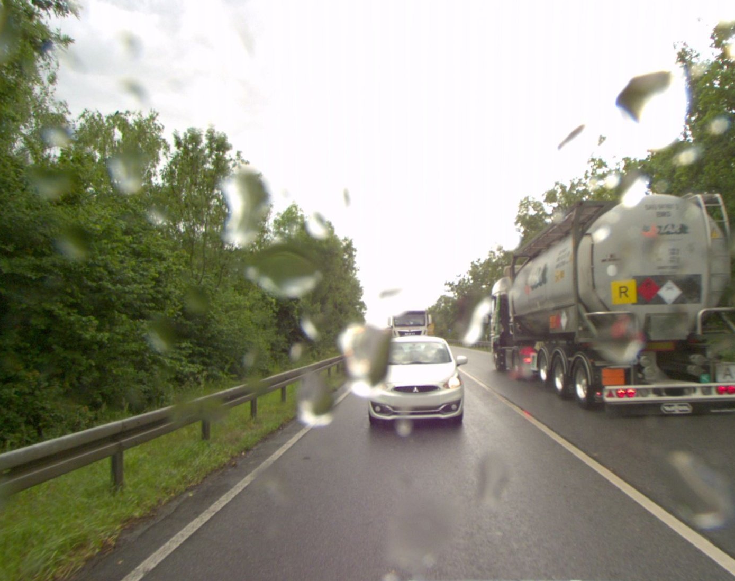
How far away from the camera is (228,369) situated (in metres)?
15.4

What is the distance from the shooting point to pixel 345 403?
38.0ft

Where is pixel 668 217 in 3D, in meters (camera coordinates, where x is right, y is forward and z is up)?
(4.39, 6.72, 1.05)

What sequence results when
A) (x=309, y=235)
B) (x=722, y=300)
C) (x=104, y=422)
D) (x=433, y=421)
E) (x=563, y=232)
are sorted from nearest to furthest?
(x=722, y=300) < (x=433, y=421) < (x=104, y=422) < (x=563, y=232) < (x=309, y=235)

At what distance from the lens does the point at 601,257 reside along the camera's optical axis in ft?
24.6

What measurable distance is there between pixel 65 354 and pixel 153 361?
269cm

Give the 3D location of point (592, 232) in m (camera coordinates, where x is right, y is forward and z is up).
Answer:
(4.13, 8.53, 1.04)

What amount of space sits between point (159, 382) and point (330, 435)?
235 inches

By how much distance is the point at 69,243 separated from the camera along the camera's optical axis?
10451mm

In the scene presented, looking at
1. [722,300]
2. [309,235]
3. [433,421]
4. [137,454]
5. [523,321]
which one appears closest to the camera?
[137,454]

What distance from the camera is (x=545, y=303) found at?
35.9ft

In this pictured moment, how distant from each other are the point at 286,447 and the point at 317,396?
4.99m

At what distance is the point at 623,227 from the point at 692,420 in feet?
9.72

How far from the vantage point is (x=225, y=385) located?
15163mm

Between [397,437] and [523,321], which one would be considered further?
[523,321]

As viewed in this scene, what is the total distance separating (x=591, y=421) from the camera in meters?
7.92

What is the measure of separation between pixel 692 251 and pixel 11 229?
10.5 metres

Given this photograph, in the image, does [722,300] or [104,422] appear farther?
[104,422]

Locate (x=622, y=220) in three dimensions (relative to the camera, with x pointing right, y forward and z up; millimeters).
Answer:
(3968, 7221, 1061)

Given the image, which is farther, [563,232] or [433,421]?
[563,232]

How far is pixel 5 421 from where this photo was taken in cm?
789

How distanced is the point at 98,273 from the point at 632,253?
1016 cm

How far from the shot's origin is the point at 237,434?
817cm
